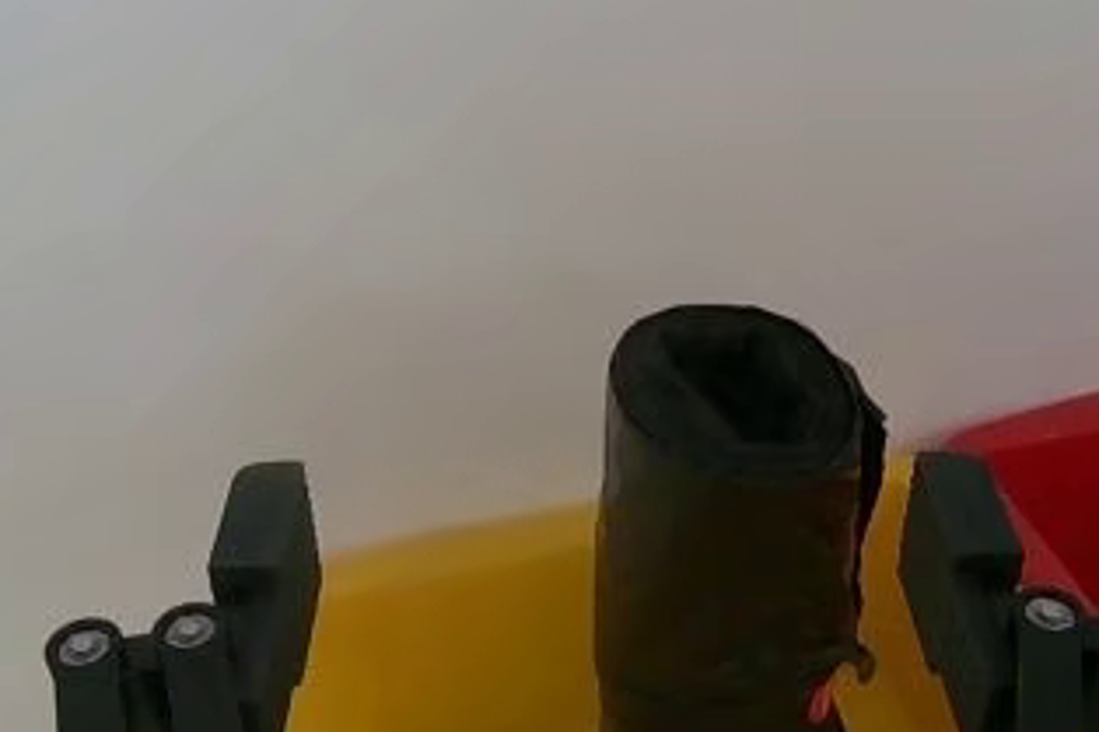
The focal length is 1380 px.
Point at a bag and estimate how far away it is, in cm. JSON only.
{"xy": [736, 558], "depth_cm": 23.1}
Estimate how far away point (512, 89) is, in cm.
27.9
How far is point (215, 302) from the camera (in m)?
0.292
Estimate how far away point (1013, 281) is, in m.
0.342
